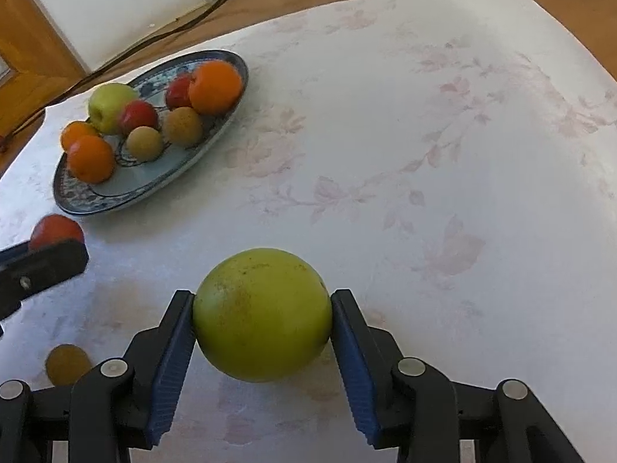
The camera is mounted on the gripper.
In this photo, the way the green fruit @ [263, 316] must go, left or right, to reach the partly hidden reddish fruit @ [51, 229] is left.
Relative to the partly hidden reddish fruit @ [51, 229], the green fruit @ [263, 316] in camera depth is closer.
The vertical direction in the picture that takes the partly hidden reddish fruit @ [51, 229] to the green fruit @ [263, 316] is down.
